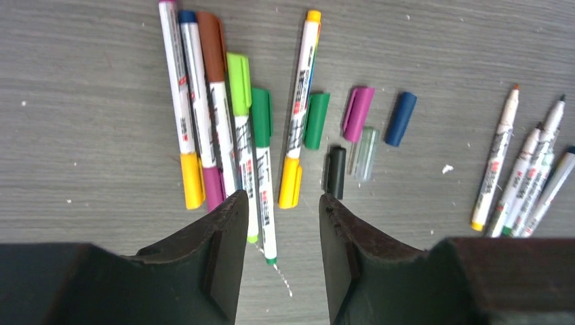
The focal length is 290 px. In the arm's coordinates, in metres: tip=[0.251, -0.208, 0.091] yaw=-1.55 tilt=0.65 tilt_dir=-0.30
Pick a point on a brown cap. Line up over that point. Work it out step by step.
Brown cap: pixel (210, 27)
Spot straight below the gripper: (262, 166)
Offset right in the image: about -0.030 m
Offset up in the image: about 0.092 m
Image right, in the arm's axes = (cos(yaw), sin(yaw)) = (cos(-1.55), sin(-1.55)) = (0.021, -1.000)
Image up, in the arm's axes = (-sin(yaw), cos(yaw)) = (1.000, 0.021)
Move = offset right * image right + offset up * image up = -0.030 * (0.021, -1.000) + 0.092 * (1.000, 0.021) = (0.091, 0.032) m
Goal = tip + move = (0.251, -0.208) + (0.091, 0.032) = (0.342, -0.176) m
Distance to move = sqrt(0.091^2 + 0.032^2) = 0.096 m
Already lined up (within 0.02 m)? 0.096 >= 0.02, so no
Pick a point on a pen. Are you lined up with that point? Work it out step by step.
Pen: pixel (194, 196)
Spot straight below the gripper: (262, 166)
Offset right in the image: about -0.048 m
Offset up in the image: about -0.018 m
Image right, in the arm's axes = (cos(yaw), sin(yaw)) = (cos(-1.55), sin(-1.55)) = (0.021, -1.000)
Image up, in the arm's axes = (-sin(yaw), cos(yaw)) = (1.000, 0.021)
Move = offset right * image right + offset up * image up = -0.048 * (0.021, -1.000) + (-0.018) * (1.000, 0.021) = (-0.019, 0.048) m
Goal = tip + move = (0.251, -0.208) + (-0.019, 0.048) = (0.232, -0.160) m
Distance to move = sqrt((-0.019)^2 + 0.048^2) = 0.052 m
Lined up (within 0.02 m)? 0.052 >= 0.02, so no
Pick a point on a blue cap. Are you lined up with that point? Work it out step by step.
Blue cap: pixel (186, 13)
Spot straight below the gripper: (262, 166)
Offset right in the image: about -0.044 m
Offset up in the image: about 0.099 m
Image right, in the arm's axes = (cos(yaw), sin(yaw)) = (cos(-1.55), sin(-1.55)) = (0.021, -1.000)
Image up, in the arm's axes = (-sin(yaw), cos(yaw)) = (1.000, 0.021)
Move = offset right * image right + offset up * image up = -0.044 * (0.021, -1.000) + 0.099 * (1.000, 0.021) = (0.098, 0.046) m
Goal = tip + move = (0.251, -0.208) + (0.098, 0.046) = (0.349, -0.162) m
Distance to move = sqrt(0.098^2 + 0.046^2) = 0.108 m
Lined up (within 0.02 m)? 0.108 >= 0.02, so no
